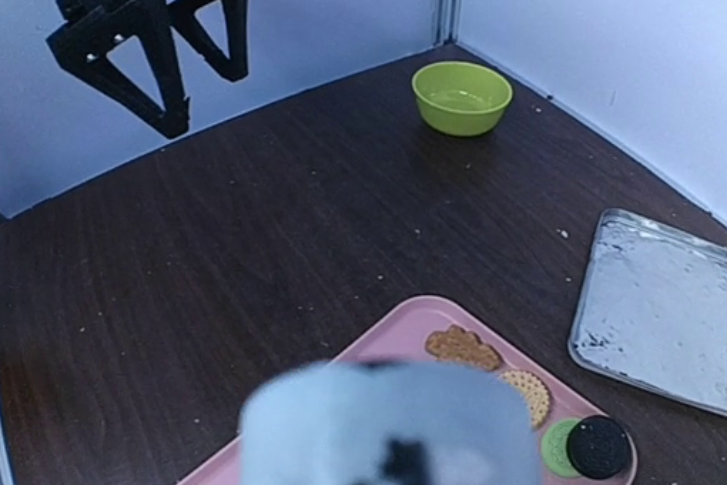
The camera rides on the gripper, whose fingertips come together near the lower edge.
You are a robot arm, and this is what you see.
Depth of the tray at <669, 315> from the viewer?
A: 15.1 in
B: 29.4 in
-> A
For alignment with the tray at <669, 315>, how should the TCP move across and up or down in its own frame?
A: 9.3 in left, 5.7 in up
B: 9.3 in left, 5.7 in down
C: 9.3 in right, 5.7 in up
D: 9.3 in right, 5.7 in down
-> D
